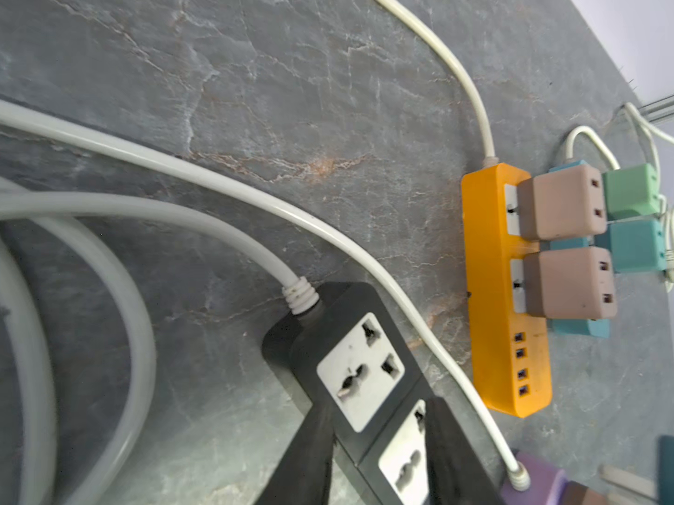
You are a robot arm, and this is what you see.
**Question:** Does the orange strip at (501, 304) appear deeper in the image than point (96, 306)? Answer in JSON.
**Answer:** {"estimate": true}

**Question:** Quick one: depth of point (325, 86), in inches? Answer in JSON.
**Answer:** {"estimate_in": 6.9}

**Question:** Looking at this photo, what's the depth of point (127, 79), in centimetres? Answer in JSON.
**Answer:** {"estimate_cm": 13.2}

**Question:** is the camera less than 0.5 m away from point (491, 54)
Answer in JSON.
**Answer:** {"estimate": true}

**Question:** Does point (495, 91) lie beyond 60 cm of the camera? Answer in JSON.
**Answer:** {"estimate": false}

